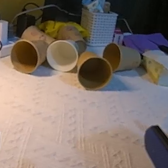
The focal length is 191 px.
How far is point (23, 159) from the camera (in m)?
0.21
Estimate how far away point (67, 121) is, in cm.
29.1
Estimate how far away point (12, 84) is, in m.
0.36
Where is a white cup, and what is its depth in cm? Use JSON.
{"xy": [62, 55], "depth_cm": 43.9}
